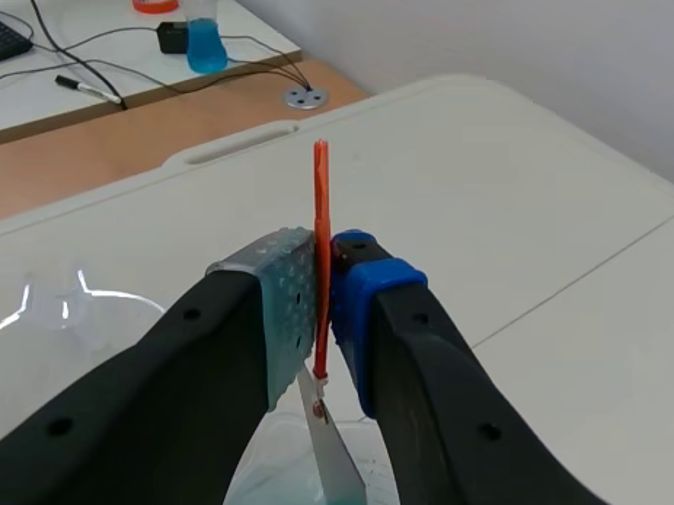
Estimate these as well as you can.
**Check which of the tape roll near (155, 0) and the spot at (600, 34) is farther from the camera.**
The more distant is the tape roll near (155, 0).

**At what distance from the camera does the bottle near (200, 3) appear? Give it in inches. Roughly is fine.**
36 inches, roughly.

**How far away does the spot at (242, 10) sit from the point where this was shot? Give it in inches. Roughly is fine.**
About 46 inches from the camera.

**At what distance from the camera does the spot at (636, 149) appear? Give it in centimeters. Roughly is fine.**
60 centimeters or so.

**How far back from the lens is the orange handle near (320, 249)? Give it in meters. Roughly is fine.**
Roughly 0.12 meters from the viewpoint.

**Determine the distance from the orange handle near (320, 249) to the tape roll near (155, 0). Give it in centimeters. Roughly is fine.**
Roughly 122 centimeters.

